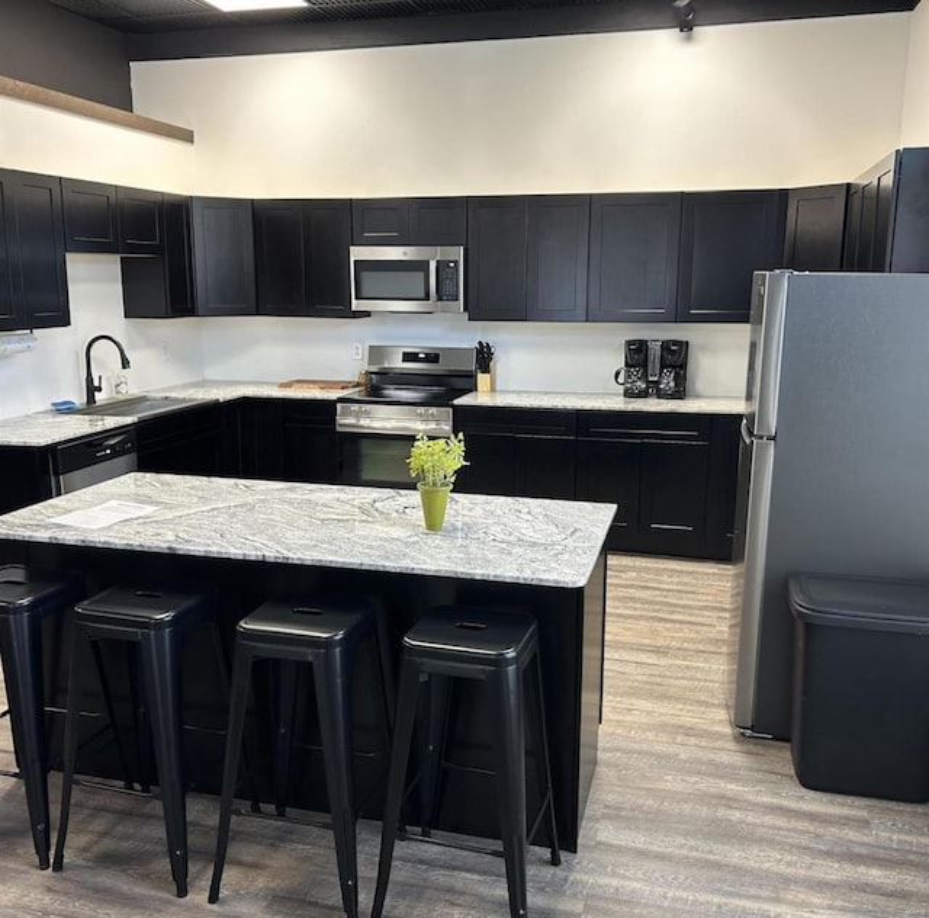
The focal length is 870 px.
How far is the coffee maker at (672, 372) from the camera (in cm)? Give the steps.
Edges: (673, 339), (670, 399)
Real size ≈ 36.9 cm
Size in the image = √((673 − 670)² + (399 − 339)²) = 60 px
Depth = focal length × real size ÷ size in the image = 870 × 36.9 ÷ 60 = 535.0 cm
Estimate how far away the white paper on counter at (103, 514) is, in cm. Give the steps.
Edges: (50, 521), (157, 507)
Real size ≈ 34.0 cm
Size in the image = √((157 − 50)² + (521 − 507)²) = 108 px
Depth = focal length × real size ÷ size in the image = 870 × 34.0 ÷ 108 = 273.9 cm
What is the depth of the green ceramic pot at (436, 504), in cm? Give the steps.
Edges: (434, 485), (434, 532)
Real size ≈ 14.0 cm
Size in the image = 532 − 485 = 47 px
Depth = focal length × real size ÷ size in the image = 870 × 14.0 ÷ 47 = 259.1 cm
